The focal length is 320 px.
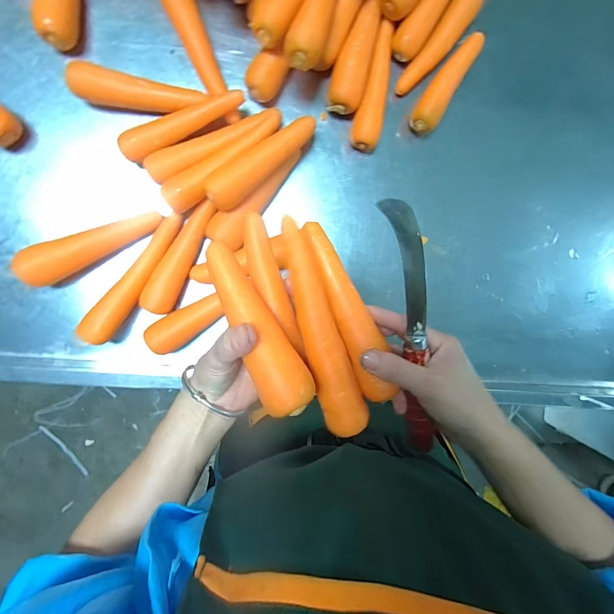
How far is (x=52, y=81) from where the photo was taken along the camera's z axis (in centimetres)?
38.8

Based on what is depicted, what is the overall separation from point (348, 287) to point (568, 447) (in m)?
1.710

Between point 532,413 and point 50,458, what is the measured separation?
1840 mm

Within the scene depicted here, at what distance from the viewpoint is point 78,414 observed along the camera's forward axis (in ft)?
3.967

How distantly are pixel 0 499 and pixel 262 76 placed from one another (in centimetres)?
169.6

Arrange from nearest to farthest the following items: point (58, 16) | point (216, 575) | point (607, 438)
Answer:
point (216, 575), point (58, 16), point (607, 438)

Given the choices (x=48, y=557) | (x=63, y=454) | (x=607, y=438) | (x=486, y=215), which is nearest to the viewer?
(x=48, y=557)

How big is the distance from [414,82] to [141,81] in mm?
363

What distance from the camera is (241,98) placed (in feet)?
1.281

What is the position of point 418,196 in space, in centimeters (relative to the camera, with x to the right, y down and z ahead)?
(16.4, -16.3, 47.1)

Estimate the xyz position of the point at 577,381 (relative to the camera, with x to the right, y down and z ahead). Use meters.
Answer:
(0.441, 0.119, 0.539)

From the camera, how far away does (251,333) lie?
216 mm

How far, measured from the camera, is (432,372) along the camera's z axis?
0.820 feet

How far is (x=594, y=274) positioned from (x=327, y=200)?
1.461ft

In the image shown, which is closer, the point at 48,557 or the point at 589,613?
the point at 589,613

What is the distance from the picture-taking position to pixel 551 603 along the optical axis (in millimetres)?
171

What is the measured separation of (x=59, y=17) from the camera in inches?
14.10

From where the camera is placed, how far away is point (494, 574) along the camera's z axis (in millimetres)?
178

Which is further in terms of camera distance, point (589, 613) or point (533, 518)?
point (533, 518)

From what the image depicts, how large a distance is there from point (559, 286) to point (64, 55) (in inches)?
30.43

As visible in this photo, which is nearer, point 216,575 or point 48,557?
point 216,575

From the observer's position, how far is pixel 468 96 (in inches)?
18.42

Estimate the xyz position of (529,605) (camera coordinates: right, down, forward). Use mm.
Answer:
(108, 145, 166)
